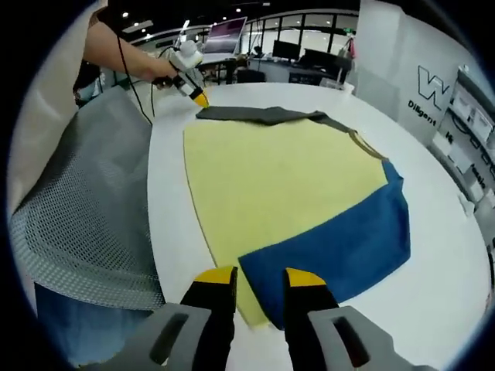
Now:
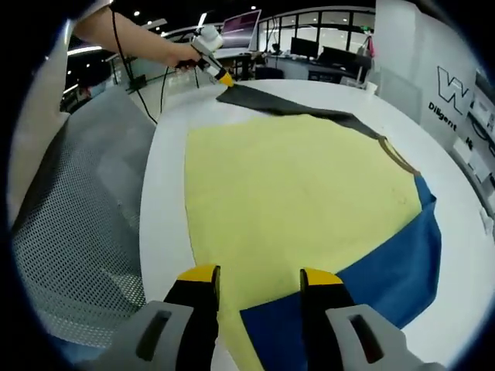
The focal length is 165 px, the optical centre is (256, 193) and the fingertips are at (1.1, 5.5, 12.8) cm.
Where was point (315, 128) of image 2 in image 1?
[293, 126]
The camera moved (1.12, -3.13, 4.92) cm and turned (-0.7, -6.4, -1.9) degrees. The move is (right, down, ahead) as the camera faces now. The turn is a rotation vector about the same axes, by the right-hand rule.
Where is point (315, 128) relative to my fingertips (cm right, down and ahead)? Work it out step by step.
In image 1: (293, 126)
Lens distortion: small
With the camera's turn undone = (293, 126) rotated by (0.7, 6.4, 1.9) degrees = (316, 123)
Shift in y = 123 - 128 = -5 px, too small to triangulate
Depth by eye ≈ 29.3 cm
Right of the camera ≈ 11.7 cm
Down from the camera ≈ -12.8 cm
From the fingertips = (right, down, depth) - fingertips = (11.7, -12.8, 29.3) - (1.1, 5.5, 12.8) = (10.6, -18.3, 16.5) cm
Between the fingers? no
